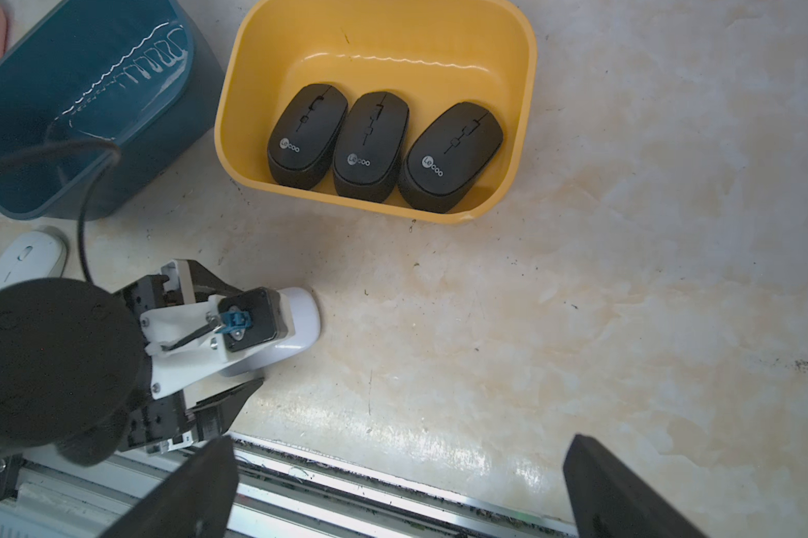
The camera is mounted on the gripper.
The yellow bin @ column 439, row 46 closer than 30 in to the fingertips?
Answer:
Yes
